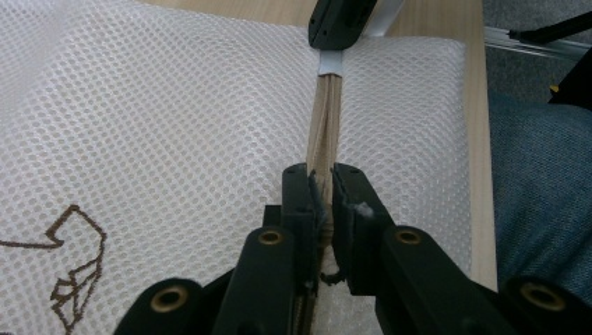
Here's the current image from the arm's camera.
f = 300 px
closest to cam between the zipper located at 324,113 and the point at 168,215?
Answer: The nearer one is the point at 168,215.
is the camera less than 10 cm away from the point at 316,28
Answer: no
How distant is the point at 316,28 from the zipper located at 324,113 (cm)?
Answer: Best guess: 4.7 cm.
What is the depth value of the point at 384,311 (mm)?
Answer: Looks like 69 mm.
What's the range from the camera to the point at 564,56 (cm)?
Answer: 105.4 cm or so.
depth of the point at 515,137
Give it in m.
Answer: I'd say 0.188 m.
